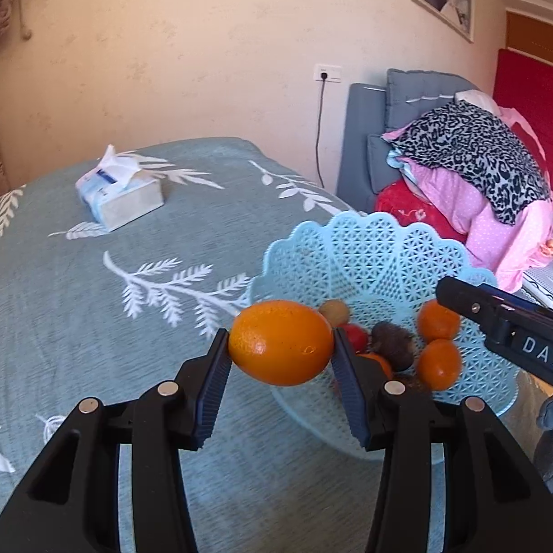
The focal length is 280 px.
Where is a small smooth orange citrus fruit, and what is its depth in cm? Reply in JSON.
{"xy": [280, 341], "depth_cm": 10.2}
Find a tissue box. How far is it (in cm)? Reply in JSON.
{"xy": [114, 207], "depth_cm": 29.3}
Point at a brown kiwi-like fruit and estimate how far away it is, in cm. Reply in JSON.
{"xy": [335, 311], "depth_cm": 20.6}
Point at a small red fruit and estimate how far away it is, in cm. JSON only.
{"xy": [357, 336], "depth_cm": 18.9}
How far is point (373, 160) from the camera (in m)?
1.348
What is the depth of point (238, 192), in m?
0.390
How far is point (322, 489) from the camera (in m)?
0.127
